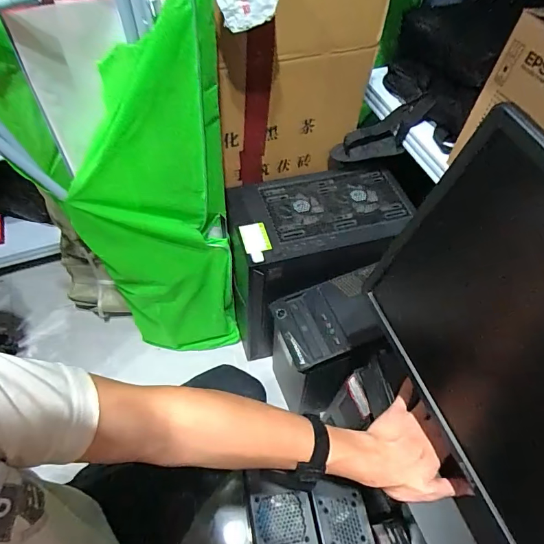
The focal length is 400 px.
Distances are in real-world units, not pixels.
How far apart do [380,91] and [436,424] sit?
72.5 cm

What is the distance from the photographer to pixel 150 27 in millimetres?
559

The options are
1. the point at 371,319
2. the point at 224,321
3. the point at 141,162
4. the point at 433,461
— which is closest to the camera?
the point at 433,461

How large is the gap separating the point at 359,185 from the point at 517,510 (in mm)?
635

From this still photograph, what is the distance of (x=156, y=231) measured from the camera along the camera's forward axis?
0.800 meters

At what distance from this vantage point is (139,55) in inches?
22.28

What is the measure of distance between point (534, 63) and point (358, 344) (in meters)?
0.519

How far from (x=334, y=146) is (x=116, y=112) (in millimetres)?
463

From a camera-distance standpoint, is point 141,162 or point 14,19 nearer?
point 14,19

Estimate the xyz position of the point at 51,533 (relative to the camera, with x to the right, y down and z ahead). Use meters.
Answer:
(-0.183, 0.217, 0.330)

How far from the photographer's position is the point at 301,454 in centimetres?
44.1

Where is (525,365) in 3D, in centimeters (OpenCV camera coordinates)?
(37.6, 13.9, 59.2)

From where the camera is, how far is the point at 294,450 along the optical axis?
438mm

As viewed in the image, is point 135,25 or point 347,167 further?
point 347,167

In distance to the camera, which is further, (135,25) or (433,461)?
(135,25)

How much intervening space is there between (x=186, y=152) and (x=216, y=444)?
0.492 meters

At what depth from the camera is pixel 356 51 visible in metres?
0.724

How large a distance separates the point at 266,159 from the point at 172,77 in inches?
11.82

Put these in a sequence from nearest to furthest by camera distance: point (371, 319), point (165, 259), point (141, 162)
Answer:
point (141, 162) < point (371, 319) < point (165, 259)

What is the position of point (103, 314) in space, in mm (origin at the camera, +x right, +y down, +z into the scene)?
(-495, 126, 1167)

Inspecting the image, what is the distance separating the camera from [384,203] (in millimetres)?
856

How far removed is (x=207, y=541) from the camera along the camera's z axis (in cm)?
89.7

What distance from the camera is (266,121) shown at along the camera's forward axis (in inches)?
30.23
